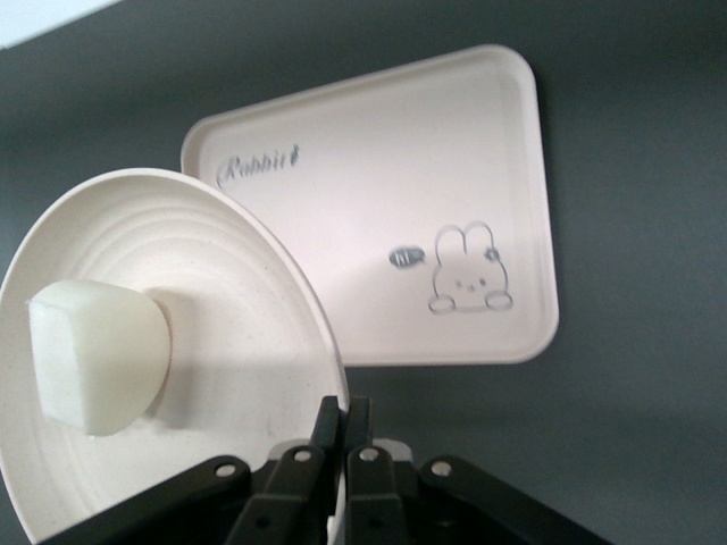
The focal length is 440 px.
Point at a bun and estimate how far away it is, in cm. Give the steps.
Location: (100, 355)
Endpoints: (96, 281), (107, 435)
Size in pixels = √((107 − 96)² + (435 − 281)²) = 154 px
Physical size ≈ 6.0 cm
Distance from the camera = focal length × physical size ÷ size in pixels = 440 × 6.0 ÷ 154 = 17.1 cm
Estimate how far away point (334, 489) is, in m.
0.13
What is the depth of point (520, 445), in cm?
30.5
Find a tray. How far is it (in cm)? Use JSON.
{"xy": [386, 204], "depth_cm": 33.9}
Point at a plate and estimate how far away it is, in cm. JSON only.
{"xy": [250, 375], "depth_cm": 18.4}
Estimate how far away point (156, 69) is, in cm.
42.5
